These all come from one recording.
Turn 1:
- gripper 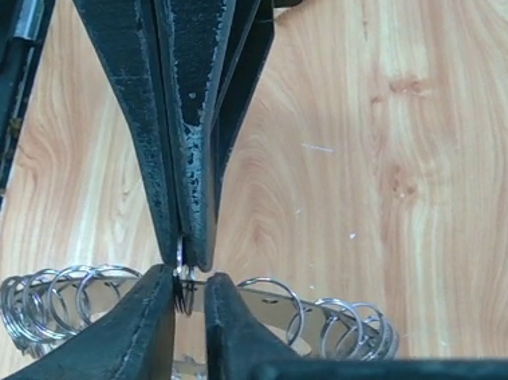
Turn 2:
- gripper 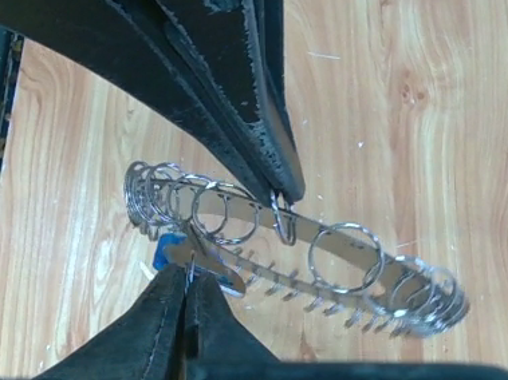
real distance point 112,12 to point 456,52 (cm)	37
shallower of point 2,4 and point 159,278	point 2,4
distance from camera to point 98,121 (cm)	38
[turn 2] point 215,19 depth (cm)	11
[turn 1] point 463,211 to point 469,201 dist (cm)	1
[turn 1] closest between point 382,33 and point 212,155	point 212,155
